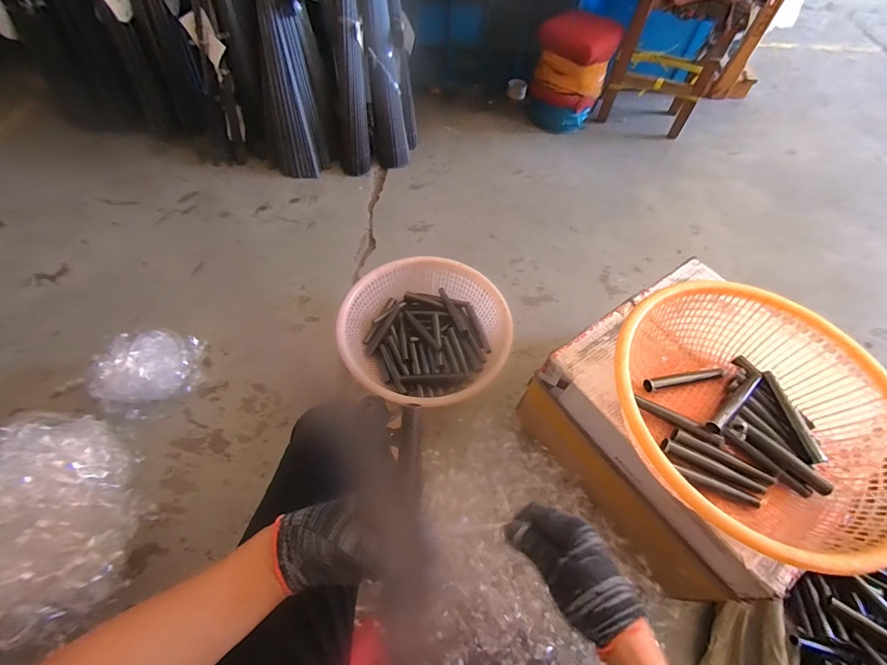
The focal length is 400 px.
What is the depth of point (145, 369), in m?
0.816
